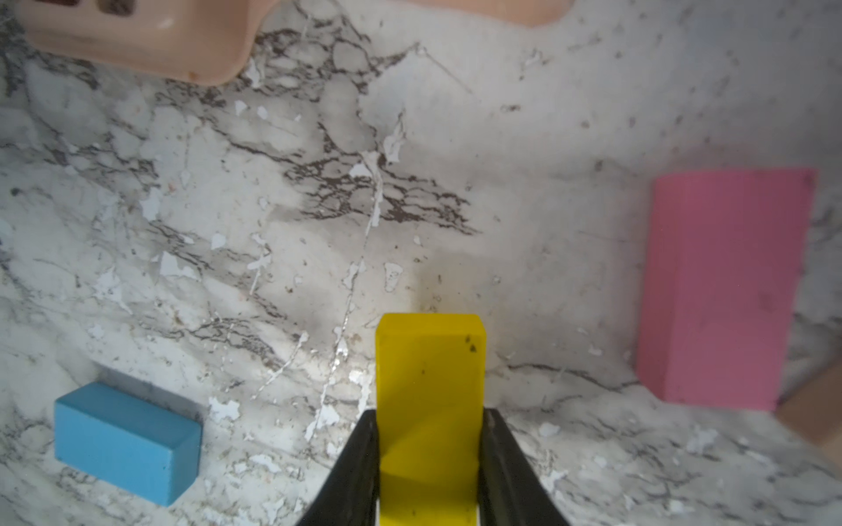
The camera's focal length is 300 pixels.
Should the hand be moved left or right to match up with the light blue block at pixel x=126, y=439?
left

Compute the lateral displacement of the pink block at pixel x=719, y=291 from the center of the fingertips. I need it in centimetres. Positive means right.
+7.8

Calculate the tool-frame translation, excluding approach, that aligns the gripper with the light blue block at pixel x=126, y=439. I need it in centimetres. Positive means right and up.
[-12.1, -2.6]

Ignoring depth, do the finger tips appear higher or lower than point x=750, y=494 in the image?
higher

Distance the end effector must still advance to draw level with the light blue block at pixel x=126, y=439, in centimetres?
1.3

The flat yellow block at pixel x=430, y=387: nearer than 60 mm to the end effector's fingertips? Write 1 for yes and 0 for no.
1

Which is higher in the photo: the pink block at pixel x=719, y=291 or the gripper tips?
the pink block at pixel x=719, y=291

